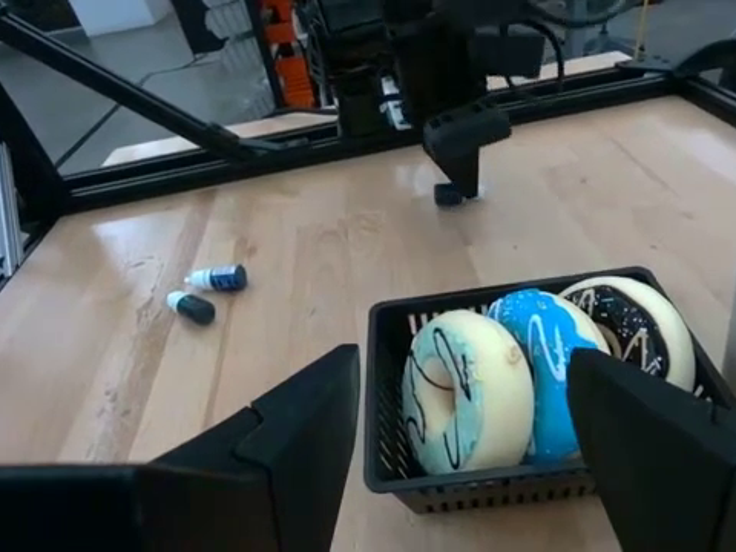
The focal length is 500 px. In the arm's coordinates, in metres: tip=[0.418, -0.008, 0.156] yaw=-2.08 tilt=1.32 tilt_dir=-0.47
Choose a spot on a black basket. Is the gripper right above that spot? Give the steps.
Black basket: at (522, 483)
Where the gripper would land: below the picture
Error right in the picture ≈ 0.015 m
Error up in the picture ≈ 0.038 m
Picture right, in the arm's axes = (cos(yaw), sin(yaw)) = (cos(-2.08), sin(-2.08)) = (-0.487, -0.873)
Picture up, in the arm's axes = (-sin(yaw), cos(yaw)) = (0.873, -0.487)
Move = error right · picture right + error up · picture up = 0.015 · (-0.487, -0.873) + 0.038 · (0.873, -0.487) = (0.026, -0.032) m
Target = tip + move = (0.418, -0.008) + (0.026, -0.032) = (0.444, -0.040) m
Length of the move = √(0.026² + (-0.032)²) = 0.041 m
Lined up (within 0.02 m)? 0.041 ≥ 0.02, so no
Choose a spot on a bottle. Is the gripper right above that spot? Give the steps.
Bottle: at (224, 278)
Where the gripper would land: below the picture
Error right in the picture ≈ -0.177 m
Error up in the picture ≈ 0.232 m
Picture right, in the arm's axes = (cos(yaw), sin(yaw)) = (cos(-2.08), sin(-2.08)) = (-0.487, -0.873)
Picture up, in the arm's axes = (-sin(yaw), cos(yaw)) = (0.873, -0.487)
Move = error right · picture right + error up · picture up = -0.177 · (-0.487, -0.873) + 0.232 · (0.873, -0.487) = (0.289, 0.042) m
Target = tip + move = (0.418, -0.008) + (0.289, 0.042) = (0.707, 0.034) m
Length of the move = √(0.289² + 0.042²) = 0.292 m
Lined up (within 0.02 m)? 0.292 ≥ 0.02, so no
